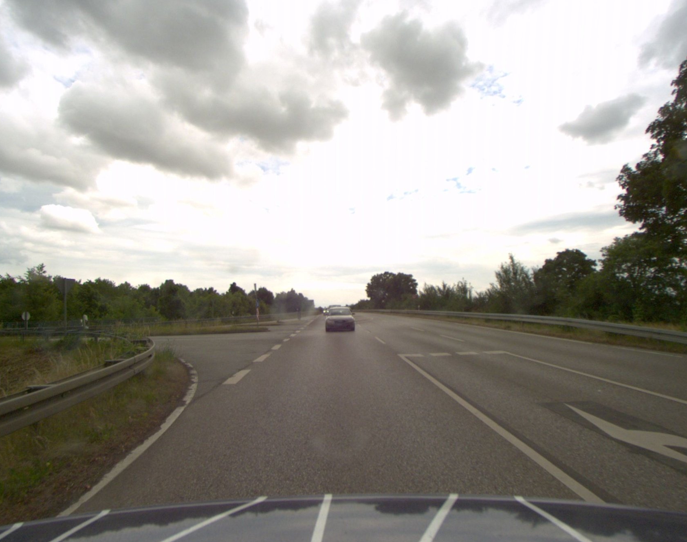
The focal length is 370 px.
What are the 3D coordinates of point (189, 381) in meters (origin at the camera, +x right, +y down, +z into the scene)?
(-3.49, 2.50, 8.00)

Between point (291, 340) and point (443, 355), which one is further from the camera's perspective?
point (291, 340)

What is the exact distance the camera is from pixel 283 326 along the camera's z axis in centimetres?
2912

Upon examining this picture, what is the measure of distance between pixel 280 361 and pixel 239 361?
53.3 inches

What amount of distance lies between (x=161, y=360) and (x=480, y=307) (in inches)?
998

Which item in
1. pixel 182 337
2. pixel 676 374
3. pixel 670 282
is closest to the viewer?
pixel 676 374

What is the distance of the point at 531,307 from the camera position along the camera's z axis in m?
21.5

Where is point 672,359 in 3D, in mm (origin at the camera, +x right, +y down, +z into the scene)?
(8366, 2287, 9660)

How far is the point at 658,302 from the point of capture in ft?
126

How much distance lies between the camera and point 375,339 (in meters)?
16.7

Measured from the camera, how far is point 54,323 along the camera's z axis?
36.6 meters

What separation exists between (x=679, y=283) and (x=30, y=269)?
6447cm

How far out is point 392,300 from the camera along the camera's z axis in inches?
2638

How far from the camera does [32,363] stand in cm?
1227

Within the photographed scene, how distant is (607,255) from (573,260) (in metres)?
8.11

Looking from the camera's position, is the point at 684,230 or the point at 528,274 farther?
the point at 528,274

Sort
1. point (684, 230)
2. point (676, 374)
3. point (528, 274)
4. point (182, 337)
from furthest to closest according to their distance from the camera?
1. point (528, 274)
2. point (182, 337)
3. point (684, 230)
4. point (676, 374)

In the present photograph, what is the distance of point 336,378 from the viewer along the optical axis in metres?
8.22

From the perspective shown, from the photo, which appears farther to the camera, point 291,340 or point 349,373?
point 291,340

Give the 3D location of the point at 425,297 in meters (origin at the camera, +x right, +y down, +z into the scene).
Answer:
(9.39, 3.23, 43.71)

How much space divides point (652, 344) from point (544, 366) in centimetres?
499

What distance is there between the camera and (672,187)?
1094 centimetres

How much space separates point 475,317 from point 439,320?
6.24m
